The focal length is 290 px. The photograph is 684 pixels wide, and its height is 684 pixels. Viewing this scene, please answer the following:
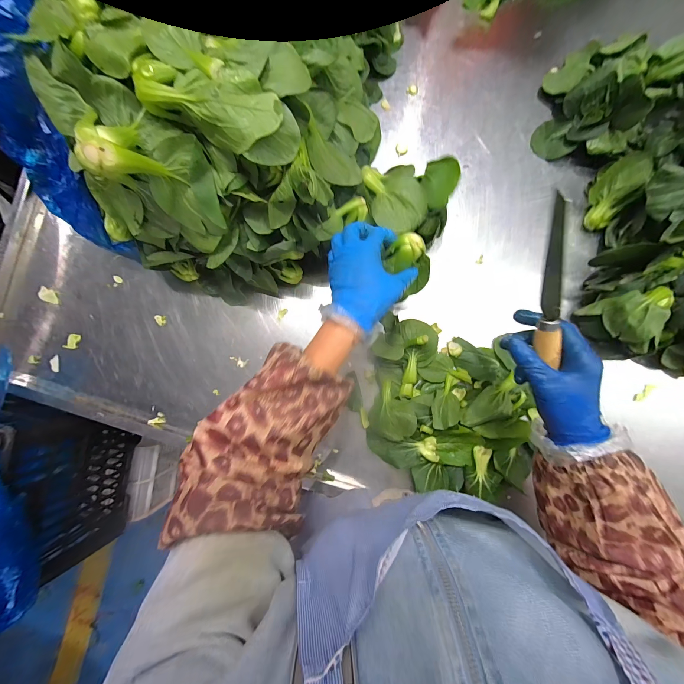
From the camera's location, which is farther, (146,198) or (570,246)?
(570,246)

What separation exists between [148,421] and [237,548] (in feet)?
1.175

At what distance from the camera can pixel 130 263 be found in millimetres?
515

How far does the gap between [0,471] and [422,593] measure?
25.70 inches

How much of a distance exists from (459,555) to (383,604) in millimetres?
69

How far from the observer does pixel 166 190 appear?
32.5 centimetres

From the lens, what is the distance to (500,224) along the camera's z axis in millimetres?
456

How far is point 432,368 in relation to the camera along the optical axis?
44.5cm

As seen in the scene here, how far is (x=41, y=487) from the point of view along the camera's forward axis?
1.837 ft

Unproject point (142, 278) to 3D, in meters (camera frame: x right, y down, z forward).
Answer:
(-0.356, -0.113, 0.516)

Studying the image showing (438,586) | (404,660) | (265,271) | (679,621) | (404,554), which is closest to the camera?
(404,660)

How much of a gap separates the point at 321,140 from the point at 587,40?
47.9 cm

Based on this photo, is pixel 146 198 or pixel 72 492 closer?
pixel 146 198

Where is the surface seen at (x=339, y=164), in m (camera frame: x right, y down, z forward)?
(-0.003, -0.220, 0.358)

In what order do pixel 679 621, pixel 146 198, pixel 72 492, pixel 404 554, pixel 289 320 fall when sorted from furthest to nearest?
pixel 72 492 > pixel 289 320 > pixel 146 198 > pixel 679 621 > pixel 404 554

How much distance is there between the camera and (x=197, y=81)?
279 millimetres

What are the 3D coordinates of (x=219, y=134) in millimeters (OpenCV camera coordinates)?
(-125, -212, 296)

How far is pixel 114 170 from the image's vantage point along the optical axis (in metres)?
0.281

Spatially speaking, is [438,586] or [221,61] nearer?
[438,586]

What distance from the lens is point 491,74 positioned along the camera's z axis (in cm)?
47.7

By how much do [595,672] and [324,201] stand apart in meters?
0.395

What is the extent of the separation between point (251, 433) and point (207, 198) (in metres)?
0.265

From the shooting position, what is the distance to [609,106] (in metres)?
0.395
